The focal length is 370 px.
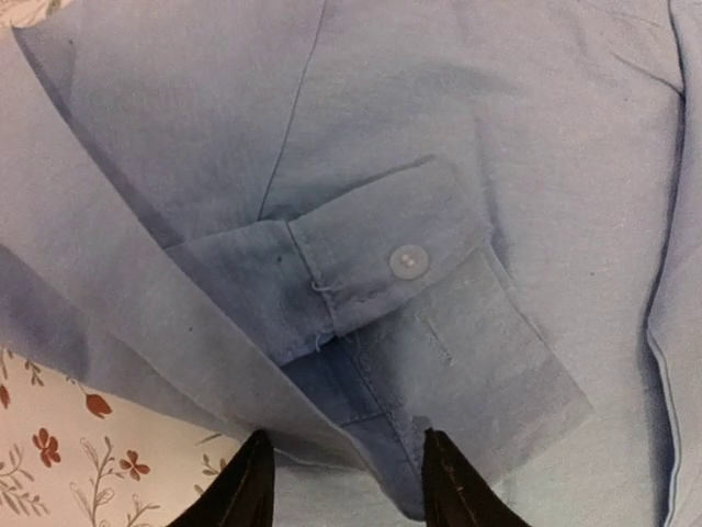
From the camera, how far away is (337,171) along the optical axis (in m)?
0.13

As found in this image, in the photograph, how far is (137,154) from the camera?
12.5cm

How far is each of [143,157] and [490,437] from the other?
163mm

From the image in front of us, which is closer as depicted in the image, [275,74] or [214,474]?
[214,474]

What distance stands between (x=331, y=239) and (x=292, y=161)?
3.3cm

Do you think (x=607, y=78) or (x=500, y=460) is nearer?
(x=500, y=460)

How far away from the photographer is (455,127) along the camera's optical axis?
13.1 centimetres

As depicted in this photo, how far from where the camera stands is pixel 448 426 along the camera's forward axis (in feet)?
0.37

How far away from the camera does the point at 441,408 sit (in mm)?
113

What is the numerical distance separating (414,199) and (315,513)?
0.12 m

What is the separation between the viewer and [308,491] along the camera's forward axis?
11.1cm

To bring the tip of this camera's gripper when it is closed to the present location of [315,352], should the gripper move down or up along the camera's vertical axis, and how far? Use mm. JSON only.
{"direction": "up", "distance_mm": 22}

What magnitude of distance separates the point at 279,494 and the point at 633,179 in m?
0.20

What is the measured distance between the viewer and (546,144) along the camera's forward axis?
132mm

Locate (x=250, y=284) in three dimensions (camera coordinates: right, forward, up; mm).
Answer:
(-31, 115, -8)

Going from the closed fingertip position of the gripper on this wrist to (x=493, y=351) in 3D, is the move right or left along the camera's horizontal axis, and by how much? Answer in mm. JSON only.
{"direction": "right", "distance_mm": 49}

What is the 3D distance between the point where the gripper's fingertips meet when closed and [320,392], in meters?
0.02

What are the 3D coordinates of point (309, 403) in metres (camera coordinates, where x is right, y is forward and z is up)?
(-0.012, 0.109, -0.044)

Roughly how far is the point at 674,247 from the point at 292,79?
183mm

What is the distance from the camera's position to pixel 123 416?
0.11 m

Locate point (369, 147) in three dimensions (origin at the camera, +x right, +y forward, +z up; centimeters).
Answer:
(0.8, 12.9, 3.9)

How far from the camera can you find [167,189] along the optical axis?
124 millimetres

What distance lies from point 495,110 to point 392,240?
0.231 ft

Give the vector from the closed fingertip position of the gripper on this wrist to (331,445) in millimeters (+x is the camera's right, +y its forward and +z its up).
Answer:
(-5, 14, -7)

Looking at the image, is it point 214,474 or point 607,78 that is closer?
point 214,474
